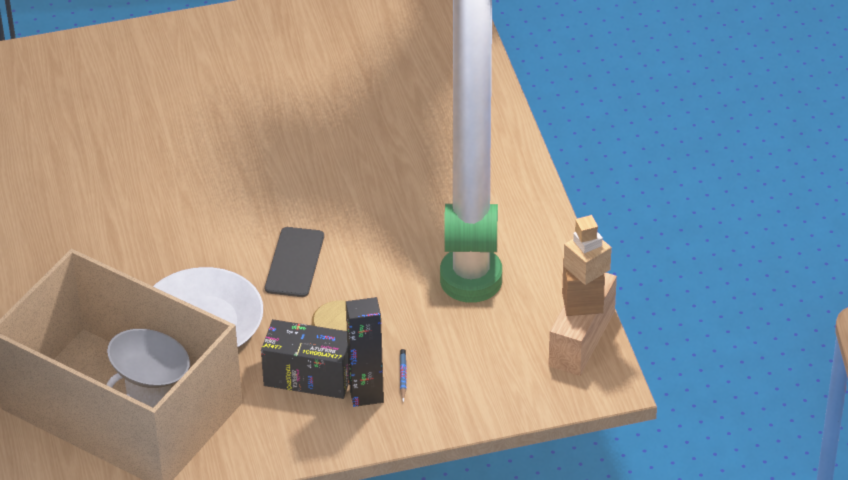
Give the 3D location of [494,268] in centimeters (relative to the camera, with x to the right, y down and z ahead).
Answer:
(10.9, 4.4, 423.3)

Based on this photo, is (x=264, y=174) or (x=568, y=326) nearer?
(x=568, y=326)

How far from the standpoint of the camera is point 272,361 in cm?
406.7

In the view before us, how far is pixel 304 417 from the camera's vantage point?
406.6 centimetres

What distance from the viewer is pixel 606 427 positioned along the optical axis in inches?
160.52

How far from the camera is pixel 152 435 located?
3891 millimetres

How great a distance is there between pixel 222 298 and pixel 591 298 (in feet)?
1.920

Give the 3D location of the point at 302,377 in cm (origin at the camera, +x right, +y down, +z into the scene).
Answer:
(-18.2, 20.5, 407.7)

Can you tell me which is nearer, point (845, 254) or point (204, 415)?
point (204, 415)

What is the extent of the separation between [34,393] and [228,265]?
17.11 inches

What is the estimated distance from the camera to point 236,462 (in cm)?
400.6

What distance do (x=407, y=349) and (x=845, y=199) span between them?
4.616 ft

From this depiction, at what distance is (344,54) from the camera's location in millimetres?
4648

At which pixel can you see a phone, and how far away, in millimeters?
(294, 262), 4285 millimeters

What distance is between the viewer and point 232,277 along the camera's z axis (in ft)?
13.924

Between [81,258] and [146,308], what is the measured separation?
0.407ft

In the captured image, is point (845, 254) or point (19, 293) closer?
point (19, 293)

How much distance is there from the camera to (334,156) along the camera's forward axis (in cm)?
446.8
